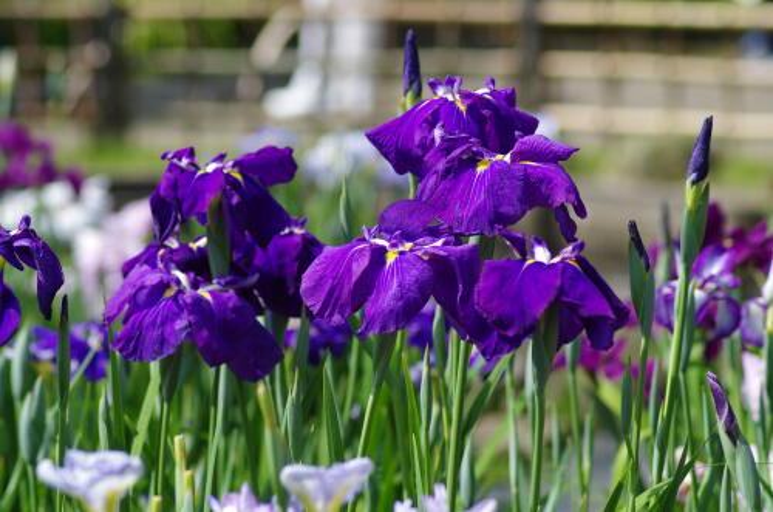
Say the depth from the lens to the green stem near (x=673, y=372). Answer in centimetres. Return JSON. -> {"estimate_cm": 163.2}
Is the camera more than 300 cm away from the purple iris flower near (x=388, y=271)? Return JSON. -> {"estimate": false}
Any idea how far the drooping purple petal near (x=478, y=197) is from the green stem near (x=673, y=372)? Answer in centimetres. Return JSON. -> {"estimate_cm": 23.0}
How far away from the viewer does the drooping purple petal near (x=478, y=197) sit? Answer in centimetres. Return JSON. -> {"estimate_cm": 157.3}
